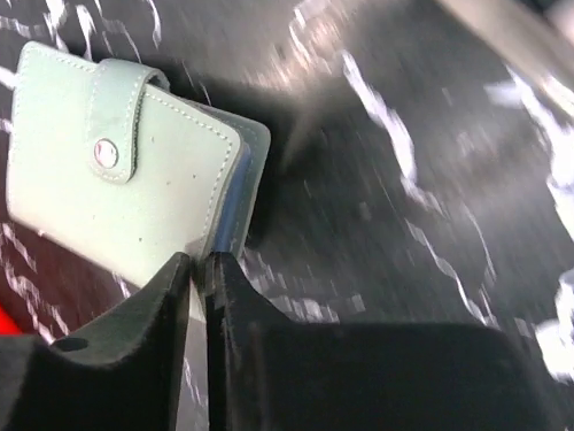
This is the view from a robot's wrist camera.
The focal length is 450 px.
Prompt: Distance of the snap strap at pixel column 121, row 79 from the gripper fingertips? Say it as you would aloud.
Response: Six centimetres.

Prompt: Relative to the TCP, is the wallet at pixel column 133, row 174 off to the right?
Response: No.

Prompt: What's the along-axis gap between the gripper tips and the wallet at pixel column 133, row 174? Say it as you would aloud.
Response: Two centimetres.

